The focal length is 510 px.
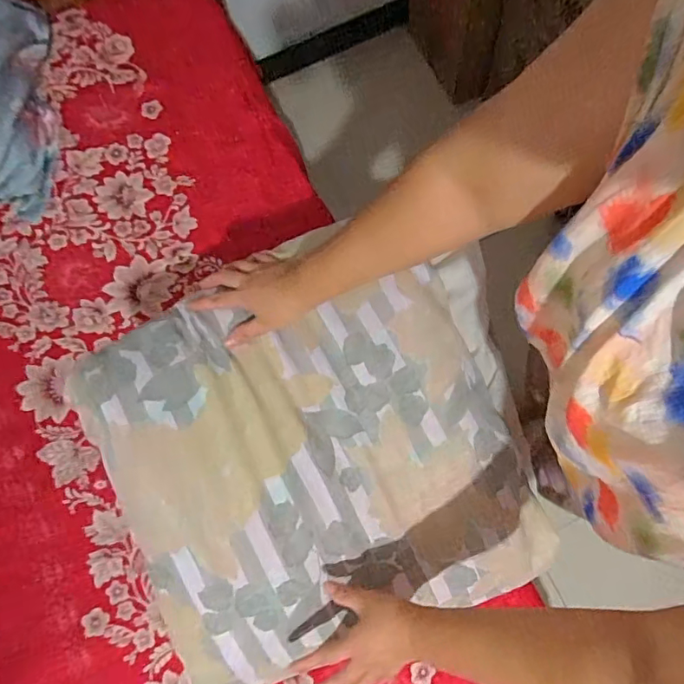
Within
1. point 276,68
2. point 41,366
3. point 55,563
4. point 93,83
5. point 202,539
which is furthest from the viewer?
point 276,68

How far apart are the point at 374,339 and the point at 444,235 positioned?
189 millimetres

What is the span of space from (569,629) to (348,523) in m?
0.273

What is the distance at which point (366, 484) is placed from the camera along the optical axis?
23.94 inches

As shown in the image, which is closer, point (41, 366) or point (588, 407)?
point (588, 407)

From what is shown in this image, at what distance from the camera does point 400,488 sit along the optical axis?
1.991 feet

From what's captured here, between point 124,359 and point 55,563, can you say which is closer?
point 124,359

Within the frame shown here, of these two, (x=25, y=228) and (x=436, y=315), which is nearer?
(x=436, y=315)

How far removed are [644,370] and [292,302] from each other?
0.372m

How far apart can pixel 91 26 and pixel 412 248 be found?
0.991 m

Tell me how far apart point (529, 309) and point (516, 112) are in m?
0.153

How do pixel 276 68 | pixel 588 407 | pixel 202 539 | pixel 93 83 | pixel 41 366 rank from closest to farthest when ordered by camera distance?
pixel 588 407 → pixel 202 539 → pixel 41 366 → pixel 93 83 → pixel 276 68

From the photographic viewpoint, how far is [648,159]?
262 millimetres

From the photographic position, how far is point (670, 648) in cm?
33.8

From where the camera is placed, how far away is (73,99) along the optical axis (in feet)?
3.510

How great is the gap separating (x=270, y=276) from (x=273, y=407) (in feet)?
0.500

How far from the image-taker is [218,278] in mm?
643

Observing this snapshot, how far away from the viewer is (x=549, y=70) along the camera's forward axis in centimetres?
33.4

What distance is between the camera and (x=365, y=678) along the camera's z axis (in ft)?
1.785

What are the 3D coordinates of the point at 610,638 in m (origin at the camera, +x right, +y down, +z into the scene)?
(0.204, 0.225, 0.366)

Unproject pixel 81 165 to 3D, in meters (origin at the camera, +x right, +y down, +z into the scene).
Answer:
(-0.502, -0.341, 1.045)

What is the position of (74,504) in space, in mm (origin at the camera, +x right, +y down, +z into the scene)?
(-451, 276, 878)

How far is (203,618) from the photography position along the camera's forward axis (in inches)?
22.24
